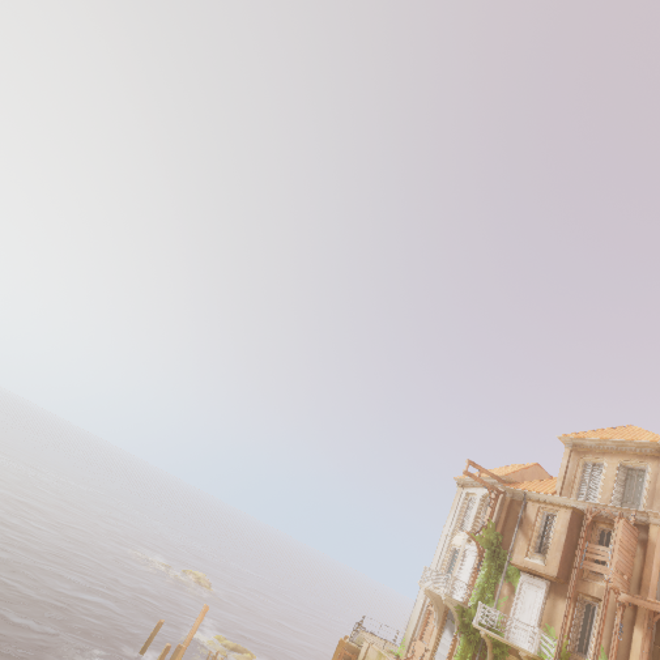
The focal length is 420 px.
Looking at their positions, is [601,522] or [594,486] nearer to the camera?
[601,522]

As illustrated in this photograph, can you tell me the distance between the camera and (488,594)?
23096 millimetres

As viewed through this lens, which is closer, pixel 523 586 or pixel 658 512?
pixel 658 512

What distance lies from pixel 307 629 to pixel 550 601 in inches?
2523

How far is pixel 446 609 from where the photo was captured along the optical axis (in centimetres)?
2560

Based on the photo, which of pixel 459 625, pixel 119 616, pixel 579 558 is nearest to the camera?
pixel 579 558

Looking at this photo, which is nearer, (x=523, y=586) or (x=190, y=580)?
(x=523, y=586)

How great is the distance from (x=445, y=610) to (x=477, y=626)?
5.04 meters

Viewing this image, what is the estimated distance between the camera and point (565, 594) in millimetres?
20376

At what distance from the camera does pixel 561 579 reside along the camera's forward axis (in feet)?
67.7

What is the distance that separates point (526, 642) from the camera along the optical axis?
20.1 metres

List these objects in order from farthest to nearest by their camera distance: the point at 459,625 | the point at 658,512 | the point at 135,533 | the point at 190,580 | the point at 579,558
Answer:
the point at 135,533
the point at 190,580
the point at 459,625
the point at 579,558
the point at 658,512

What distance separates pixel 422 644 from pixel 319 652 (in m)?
43.1

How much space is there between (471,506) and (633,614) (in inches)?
472

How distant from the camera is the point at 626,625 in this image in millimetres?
17748

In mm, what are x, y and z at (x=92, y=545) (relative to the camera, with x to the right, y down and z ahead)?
(-31322, 29039, 54200)

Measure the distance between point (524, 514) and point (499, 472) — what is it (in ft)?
15.2

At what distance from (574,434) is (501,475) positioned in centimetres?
531

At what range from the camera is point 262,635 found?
5165 centimetres

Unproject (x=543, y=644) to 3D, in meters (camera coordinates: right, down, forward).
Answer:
(10.95, 16.26, 19.59)

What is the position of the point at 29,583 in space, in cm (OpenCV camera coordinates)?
(-2471, 2123, 3371)

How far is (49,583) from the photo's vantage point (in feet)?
117

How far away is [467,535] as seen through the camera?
2752 cm
